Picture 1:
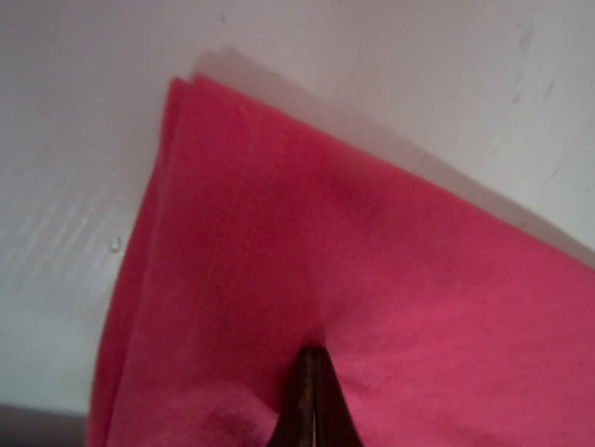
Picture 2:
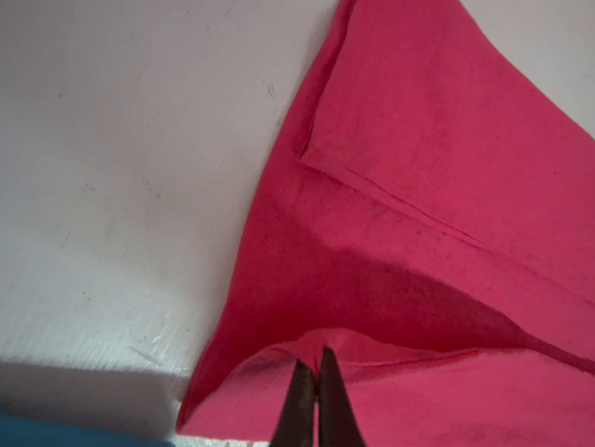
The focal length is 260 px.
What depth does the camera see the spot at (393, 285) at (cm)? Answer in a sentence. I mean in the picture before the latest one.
From the lens, the spot at (393, 285) is about 8.7 cm away.

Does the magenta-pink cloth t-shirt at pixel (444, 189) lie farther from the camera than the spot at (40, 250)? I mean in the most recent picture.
Yes.

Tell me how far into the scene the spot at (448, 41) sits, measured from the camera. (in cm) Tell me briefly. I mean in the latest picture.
The spot at (448, 41) is at a depth of 15.2 cm.

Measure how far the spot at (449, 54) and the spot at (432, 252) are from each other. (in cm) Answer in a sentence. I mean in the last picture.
The segment joining the spot at (449, 54) and the spot at (432, 252) has a length of 11.4 cm.

